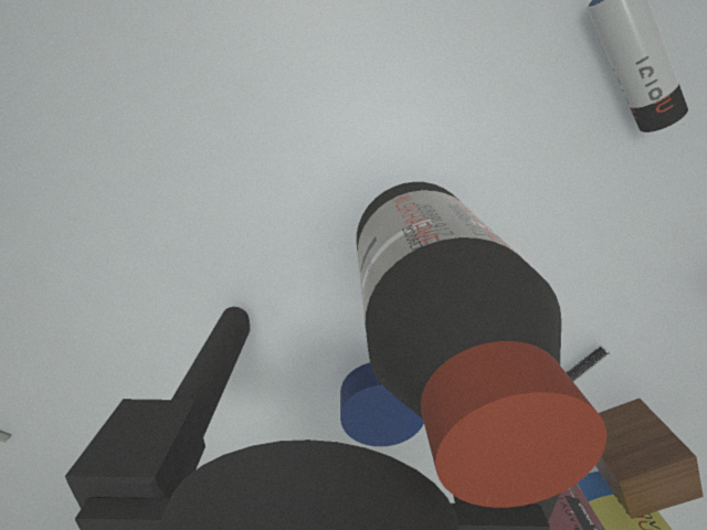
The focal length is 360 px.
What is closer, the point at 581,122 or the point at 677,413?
the point at 581,122

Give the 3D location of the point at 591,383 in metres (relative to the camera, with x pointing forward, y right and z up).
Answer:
(0.199, 0.131, -0.065)

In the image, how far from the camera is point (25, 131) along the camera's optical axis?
0.441 ft

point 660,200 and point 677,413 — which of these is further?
point 677,413

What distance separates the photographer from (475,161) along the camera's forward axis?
0.145 meters

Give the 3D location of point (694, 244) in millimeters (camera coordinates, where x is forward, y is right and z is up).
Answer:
(164, 154, 9)

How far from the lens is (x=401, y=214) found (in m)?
0.117

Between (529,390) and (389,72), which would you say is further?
(389,72)

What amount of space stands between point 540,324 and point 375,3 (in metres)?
0.114

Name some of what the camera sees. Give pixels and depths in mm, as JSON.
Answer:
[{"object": "bottle", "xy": [472, 349], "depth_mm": 69}, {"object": "bolt", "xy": [587, 362], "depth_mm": 183}, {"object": "cap", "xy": [375, 411], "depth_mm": 179}, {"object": "block", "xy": [646, 460], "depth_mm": 180}]

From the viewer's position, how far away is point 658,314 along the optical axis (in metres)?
0.180

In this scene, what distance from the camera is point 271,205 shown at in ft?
0.491

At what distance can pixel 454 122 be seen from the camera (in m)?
0.138

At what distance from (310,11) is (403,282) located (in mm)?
100

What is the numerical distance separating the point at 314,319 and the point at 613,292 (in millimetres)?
144

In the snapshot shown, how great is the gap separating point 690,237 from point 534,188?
80 mm

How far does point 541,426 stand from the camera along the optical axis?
0.061 metres

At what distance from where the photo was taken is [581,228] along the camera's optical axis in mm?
159
